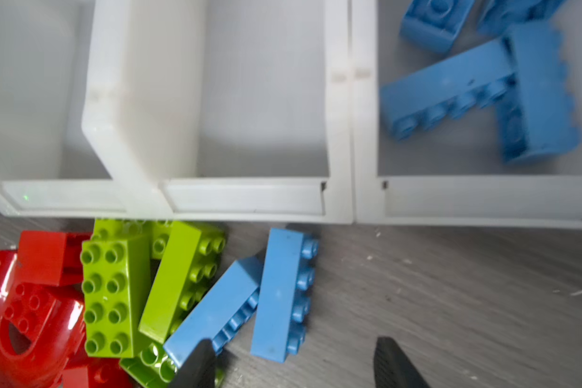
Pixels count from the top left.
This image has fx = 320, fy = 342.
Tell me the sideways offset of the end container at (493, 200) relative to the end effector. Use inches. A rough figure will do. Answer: For the end container at (493, 200): 4in right.
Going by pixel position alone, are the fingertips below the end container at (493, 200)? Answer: Yes.
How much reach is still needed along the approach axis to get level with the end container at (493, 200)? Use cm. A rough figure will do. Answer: Still 6cm.
